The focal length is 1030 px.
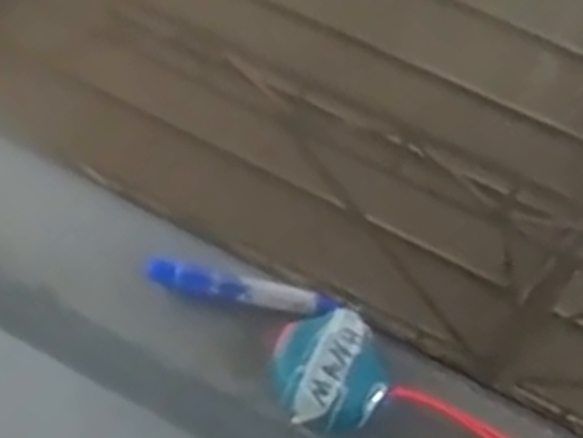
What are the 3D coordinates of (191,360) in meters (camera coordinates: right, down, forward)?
(-0.071, 0.101, 0.721)

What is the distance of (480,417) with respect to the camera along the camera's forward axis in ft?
2.31

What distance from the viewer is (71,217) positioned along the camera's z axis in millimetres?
750

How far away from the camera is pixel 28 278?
28.59 inches

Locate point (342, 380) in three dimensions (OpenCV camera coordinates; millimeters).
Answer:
(32, 106, 679)

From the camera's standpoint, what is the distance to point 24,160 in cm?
77.6

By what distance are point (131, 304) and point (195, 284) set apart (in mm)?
49

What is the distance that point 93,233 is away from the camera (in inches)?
29.32

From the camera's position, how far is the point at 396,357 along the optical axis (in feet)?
2.33

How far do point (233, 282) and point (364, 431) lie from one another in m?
0.14

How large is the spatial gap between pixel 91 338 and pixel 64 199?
10.8cm

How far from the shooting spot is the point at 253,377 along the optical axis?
2.343 feet

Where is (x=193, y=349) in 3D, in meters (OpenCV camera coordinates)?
(-0.070, 0.093, 0.721)

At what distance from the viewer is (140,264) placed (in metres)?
0.74

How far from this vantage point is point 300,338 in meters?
0.70
